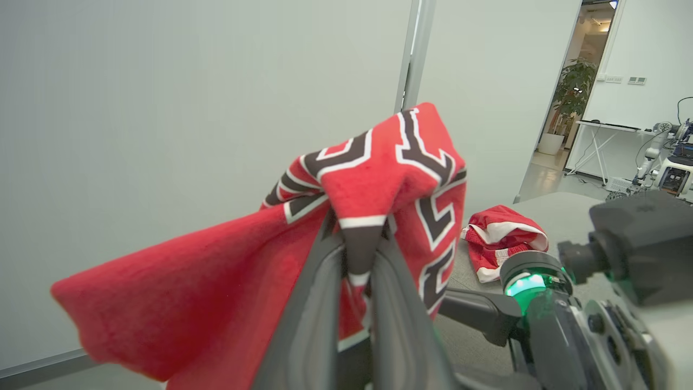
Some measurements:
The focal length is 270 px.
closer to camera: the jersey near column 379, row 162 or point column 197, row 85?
The jersey near column 379, row 162
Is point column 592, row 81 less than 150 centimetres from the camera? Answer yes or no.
No
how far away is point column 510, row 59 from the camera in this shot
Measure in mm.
972 millimetres
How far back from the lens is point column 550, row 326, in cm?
13.1 centimetres
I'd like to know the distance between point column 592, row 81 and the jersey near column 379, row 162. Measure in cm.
467.6 centimetres
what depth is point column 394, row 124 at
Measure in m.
0.099 metres
